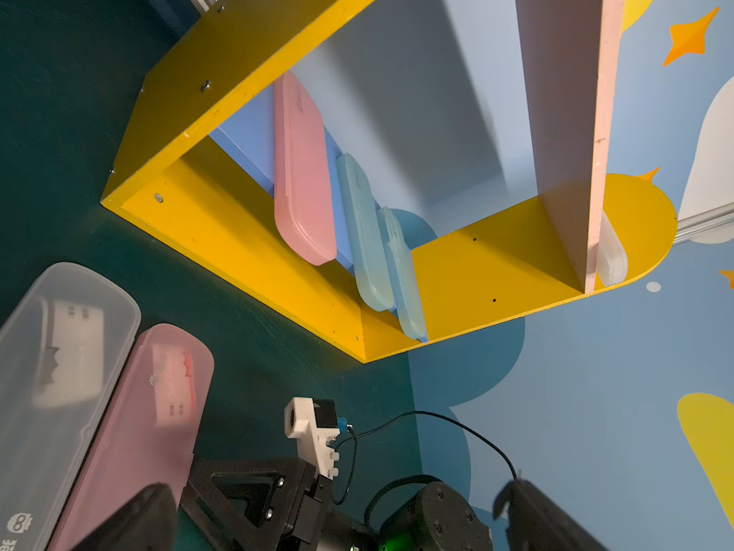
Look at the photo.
Next, the distance between the surface at 82,530 and the surface at 582,303.
A) 171.0 cm
B) 56.5 cm
C) 32.4 cm
D) 98.3 cm
D) 98.3 cm
Estimate how far from the lens the surface at 582,303 is.
A) 87.0 cm
B) 61.4 cm
A) 87.0 cm
Report the depth value at the surface at 82,530.
A) 9.1 cm
B) 19.5 cm
B) 19.5 cm
Which of the surface at 558,223 and the surface at 640,139 is the camera farther from?
A) the surface at 558,223
B) the surface at 640,139
B) the surface at 640,139
Nearer to camera: the surface at 43,125, or the surface at 477,291?
A) the surface at 477,291
B) the surface at 43,125
B) the surface at 43,125
Is the surface at 619,251 out past 30 cm from the camera?
A) Yes
B) No
A) Yes
